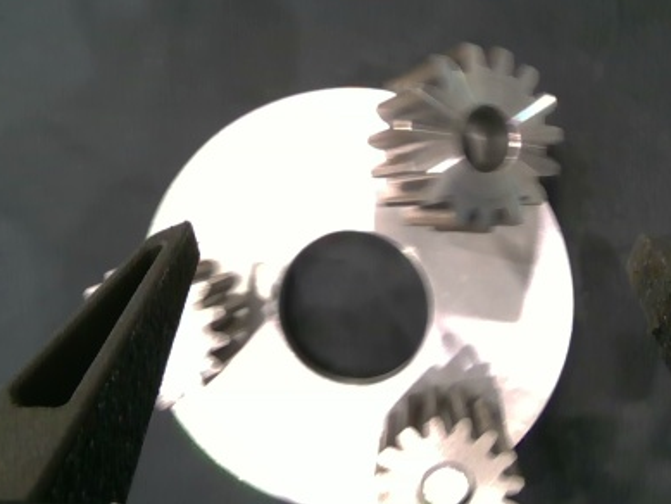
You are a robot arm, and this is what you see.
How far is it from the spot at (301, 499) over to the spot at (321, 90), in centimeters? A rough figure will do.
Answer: Straight line: 14 cm.
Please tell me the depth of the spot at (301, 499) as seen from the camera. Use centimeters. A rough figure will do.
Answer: It's roughly 19 cm from the lens.
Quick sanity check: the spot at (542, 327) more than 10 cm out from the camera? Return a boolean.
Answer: True
